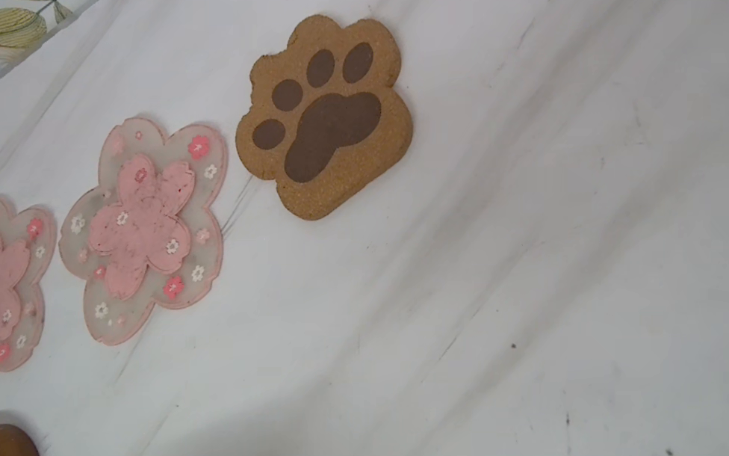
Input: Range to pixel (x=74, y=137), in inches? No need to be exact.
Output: 16 inches
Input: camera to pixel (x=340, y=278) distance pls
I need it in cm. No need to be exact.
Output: 28 centimeters
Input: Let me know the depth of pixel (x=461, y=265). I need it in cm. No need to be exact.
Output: 25 centimeters
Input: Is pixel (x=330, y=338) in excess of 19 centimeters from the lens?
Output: Yes
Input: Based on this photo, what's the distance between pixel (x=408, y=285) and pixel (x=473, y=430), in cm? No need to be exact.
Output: 7 centimeters
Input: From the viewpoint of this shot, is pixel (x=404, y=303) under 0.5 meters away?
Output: Yes
